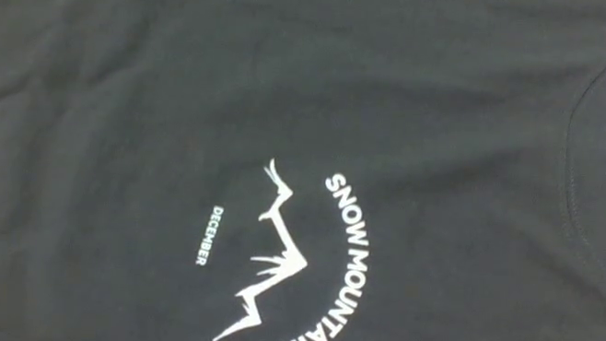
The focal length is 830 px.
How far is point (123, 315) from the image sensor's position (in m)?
0.33

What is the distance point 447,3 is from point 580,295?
0.481 ft

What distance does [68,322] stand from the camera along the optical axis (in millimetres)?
330

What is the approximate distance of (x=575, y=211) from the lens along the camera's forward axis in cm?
37.6

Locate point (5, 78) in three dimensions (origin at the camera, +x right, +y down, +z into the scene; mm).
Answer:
(-131, -40, 360)

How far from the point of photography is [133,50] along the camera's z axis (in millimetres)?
373

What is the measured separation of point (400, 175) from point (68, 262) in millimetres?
148

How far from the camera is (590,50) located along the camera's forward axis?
404 mm

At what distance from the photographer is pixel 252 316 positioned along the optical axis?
33.9 cm

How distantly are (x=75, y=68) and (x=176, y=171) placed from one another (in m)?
0.07

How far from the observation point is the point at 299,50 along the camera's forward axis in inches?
15.14

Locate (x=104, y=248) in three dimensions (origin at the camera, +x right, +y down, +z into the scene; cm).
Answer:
(-8.3, 3.2, 34.1)

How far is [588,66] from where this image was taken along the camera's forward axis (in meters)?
0.40

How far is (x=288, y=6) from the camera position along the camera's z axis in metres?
0.39

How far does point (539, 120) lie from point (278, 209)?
127 mm

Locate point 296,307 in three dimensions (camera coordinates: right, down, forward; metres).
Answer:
(-0.003, 0.057, 0.343)

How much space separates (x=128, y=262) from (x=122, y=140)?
2.15 inches

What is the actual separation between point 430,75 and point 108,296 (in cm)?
17.6
